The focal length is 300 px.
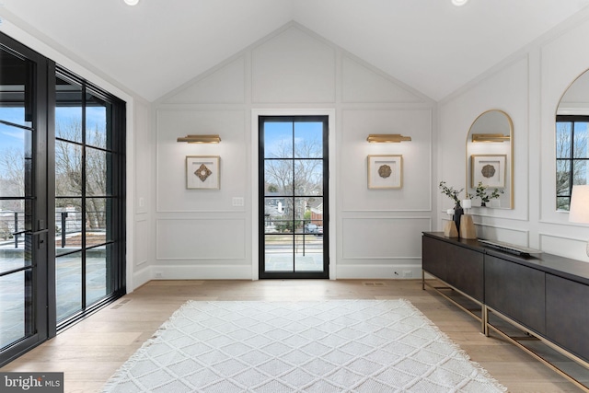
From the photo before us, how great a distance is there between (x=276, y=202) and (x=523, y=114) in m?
2.81

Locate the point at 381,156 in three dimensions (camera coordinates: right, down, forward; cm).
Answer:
(115, -54, 398)

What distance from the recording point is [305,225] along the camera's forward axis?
4.13 meters

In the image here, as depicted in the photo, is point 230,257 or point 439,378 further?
point 230,257

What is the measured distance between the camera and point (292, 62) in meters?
4.03

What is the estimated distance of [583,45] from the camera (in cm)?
208

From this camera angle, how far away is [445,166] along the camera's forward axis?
3.86 metres

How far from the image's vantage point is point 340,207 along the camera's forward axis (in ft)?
13.2

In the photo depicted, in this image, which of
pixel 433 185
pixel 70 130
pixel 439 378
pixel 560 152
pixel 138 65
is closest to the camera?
pixel 439 378

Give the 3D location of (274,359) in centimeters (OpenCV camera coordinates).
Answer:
(-14, 113, 210)

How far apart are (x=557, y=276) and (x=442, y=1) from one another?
92.7 inches

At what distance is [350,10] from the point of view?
3.28m

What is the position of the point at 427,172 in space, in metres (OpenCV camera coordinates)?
(1.78, -0.32, 4.02)

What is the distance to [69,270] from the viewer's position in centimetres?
273

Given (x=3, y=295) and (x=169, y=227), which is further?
(x=169, y=227)

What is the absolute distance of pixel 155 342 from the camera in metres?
2.33

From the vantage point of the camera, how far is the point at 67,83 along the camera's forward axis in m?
2.68

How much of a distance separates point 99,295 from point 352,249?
2985 mm

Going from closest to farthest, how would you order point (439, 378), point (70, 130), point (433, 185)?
point (439, 378) < point (70, 130) < point (433, 185)

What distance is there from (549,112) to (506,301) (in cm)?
150

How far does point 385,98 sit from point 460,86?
89cm

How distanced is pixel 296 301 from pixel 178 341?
51.2 inches

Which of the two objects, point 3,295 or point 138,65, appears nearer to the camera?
point 3,295
